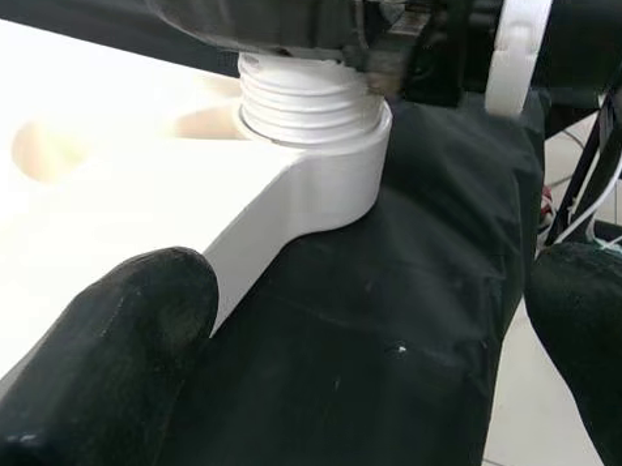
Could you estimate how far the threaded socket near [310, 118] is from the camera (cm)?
17.0 centimetres
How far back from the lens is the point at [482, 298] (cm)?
20.2 centimetres
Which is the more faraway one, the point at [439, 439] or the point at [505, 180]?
The point at [505, 180]
